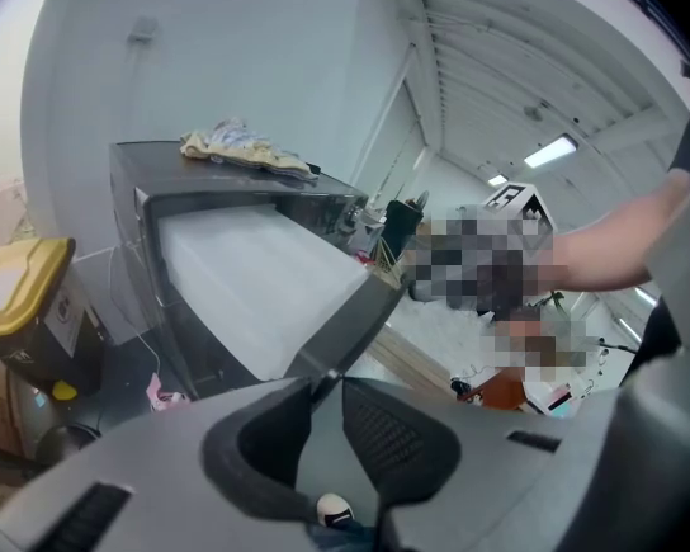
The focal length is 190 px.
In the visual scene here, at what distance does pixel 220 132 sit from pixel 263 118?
73.1cm

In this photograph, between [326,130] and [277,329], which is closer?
[277,329]

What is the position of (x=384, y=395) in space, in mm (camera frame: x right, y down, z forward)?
(19, 53, 76)

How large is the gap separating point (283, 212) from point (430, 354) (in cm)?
217.4

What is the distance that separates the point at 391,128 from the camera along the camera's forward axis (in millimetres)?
2395

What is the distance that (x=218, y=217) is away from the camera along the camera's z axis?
0.646 ft

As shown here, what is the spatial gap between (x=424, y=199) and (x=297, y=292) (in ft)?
12.24

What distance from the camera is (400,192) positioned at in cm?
474.2

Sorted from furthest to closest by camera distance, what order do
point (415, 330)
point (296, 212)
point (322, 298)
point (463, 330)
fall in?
1. point (463, 330)
2. point (415, 330)
3. point (296, 212)
4. point (322, 298)

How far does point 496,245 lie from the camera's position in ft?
0.63

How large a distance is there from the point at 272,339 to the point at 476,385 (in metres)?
2.66

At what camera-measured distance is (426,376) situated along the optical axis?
156.7cm

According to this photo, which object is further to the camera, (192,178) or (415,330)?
(415,330)

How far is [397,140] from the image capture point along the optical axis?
2.80m

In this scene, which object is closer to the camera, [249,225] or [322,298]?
[322,298]

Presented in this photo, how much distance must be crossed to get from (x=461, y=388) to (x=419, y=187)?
4702mm

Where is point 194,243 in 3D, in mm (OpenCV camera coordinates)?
(-144, -34, 152)

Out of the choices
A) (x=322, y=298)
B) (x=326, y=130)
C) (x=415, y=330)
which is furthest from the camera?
(x=415, y=330)

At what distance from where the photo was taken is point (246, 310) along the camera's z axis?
0.12 meters

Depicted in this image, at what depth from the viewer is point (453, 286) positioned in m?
0.21

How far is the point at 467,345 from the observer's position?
237.5 centimetres

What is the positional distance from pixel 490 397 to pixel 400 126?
358.6 centimetres

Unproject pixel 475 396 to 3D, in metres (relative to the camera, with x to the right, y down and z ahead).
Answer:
(1.126, 0.994, 1.294)
